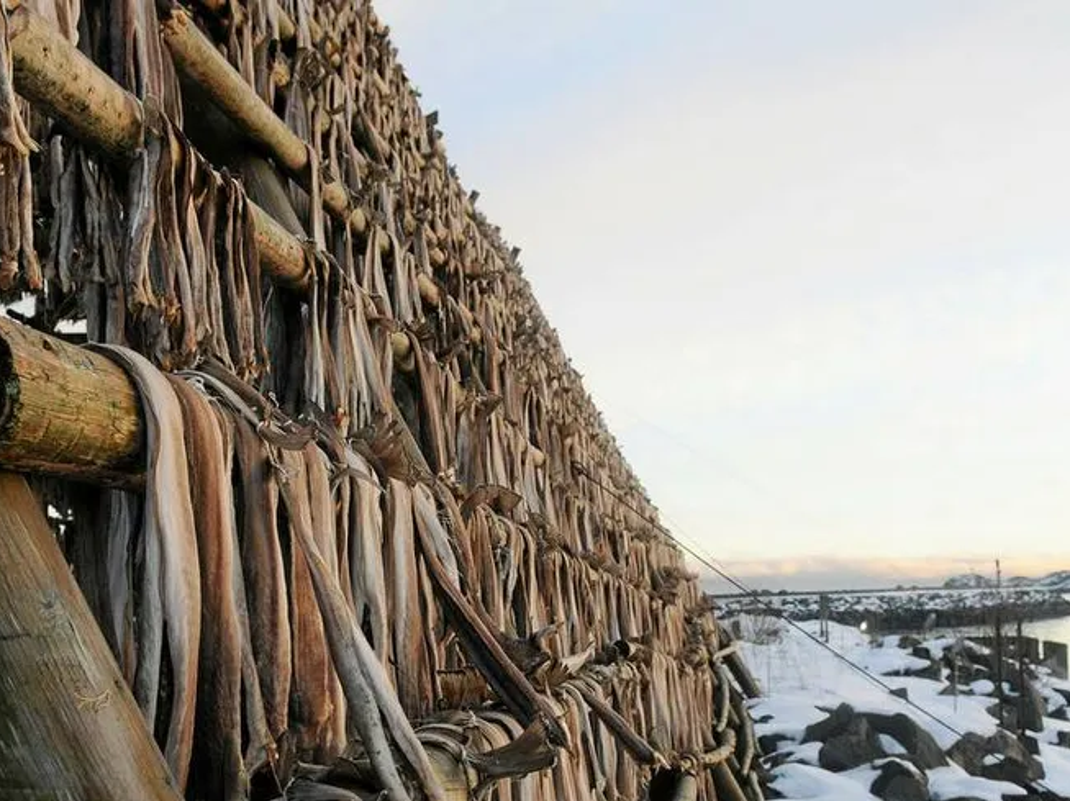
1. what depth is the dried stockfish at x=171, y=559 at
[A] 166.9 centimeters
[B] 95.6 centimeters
[A] 166.9 centimeters
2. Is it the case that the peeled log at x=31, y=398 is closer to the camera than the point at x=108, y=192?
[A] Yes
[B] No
[A] Yes
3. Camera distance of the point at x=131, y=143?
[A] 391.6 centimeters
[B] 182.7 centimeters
[B] 182.7 centimeters
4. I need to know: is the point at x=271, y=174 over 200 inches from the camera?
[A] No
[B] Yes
[A] No
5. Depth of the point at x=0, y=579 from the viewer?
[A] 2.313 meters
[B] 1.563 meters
[B] 1.563 meters
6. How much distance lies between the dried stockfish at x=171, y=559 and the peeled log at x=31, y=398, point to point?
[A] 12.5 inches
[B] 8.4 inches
[B] 8.4 inches
